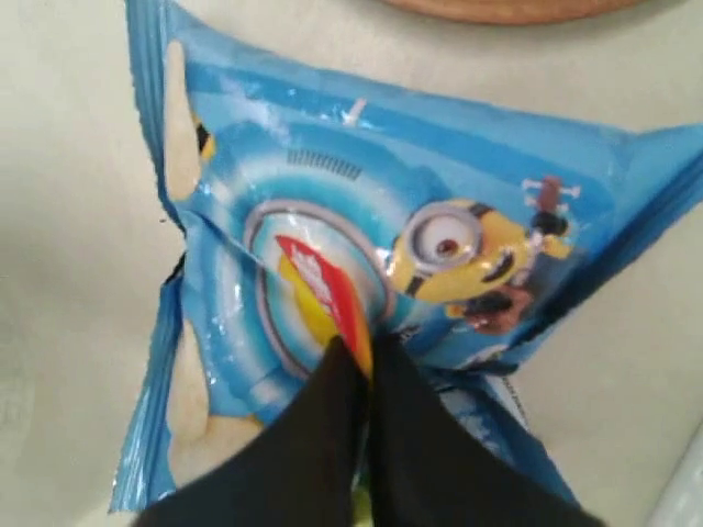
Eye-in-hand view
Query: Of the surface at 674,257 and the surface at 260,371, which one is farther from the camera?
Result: The surface at 674,257.
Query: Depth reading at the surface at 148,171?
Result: Approx. 14.8 centimetres.
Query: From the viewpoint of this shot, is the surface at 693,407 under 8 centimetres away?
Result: Nope.
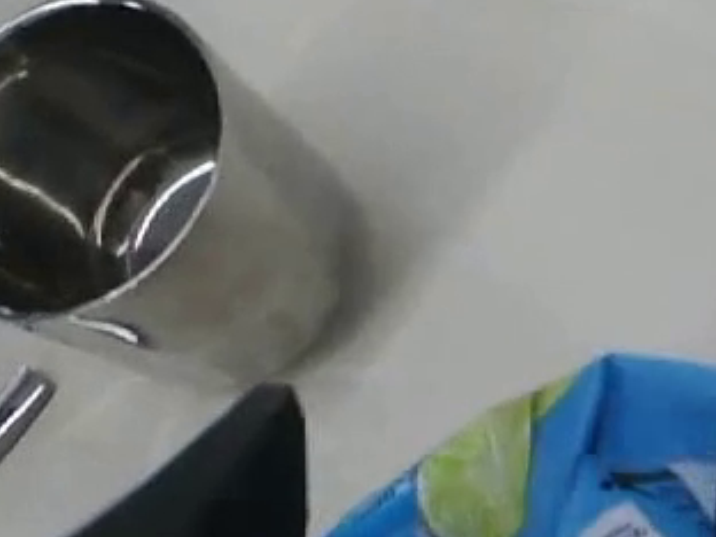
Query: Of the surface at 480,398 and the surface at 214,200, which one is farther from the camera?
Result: The surface at 480,398.
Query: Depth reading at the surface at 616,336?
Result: Approx. 26.2 centimetres.
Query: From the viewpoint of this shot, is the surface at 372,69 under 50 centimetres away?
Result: Yep.
